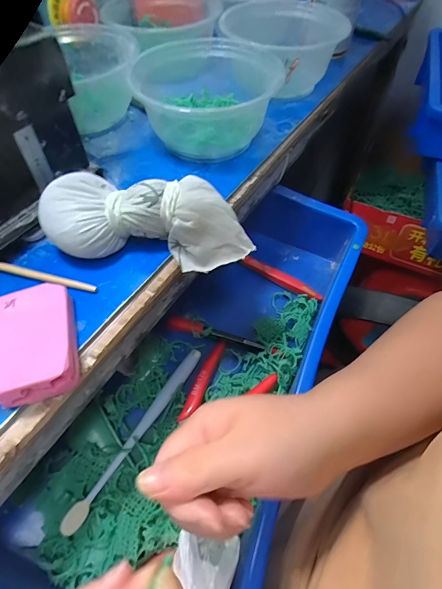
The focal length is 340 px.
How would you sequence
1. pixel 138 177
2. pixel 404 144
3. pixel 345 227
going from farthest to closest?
pixel 404 144 > pixel 345 227 > pixel 138 177

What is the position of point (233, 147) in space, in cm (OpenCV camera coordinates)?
(1.1, -13.7, 31.8)

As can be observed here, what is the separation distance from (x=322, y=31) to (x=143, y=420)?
18.19 inches

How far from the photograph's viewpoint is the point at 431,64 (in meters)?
0.557

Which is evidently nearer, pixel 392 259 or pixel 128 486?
pixel 128 486

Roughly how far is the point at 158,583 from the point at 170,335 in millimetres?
256

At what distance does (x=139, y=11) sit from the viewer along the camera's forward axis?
436 millimetres

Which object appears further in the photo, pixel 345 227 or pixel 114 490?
pixel 345 227

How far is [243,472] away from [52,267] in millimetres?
190

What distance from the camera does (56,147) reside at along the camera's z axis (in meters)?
0.261

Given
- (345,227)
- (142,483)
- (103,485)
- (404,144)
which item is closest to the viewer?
(142,483)

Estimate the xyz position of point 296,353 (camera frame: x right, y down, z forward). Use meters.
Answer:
(0.079, 0.062, 0.359)

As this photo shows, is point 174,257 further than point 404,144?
No

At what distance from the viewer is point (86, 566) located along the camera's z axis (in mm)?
264

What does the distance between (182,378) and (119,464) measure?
9.2 centimetres

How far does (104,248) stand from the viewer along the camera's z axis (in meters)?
0.245

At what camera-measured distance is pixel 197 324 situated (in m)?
0.379

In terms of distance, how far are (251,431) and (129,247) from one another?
16.1cm

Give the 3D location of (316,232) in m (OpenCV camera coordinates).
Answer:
(0.116, -0.075, 0.415)

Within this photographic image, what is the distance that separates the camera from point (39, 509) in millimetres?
281

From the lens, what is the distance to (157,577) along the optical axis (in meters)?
0.124

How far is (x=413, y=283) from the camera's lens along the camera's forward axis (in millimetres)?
644

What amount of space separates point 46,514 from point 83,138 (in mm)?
340
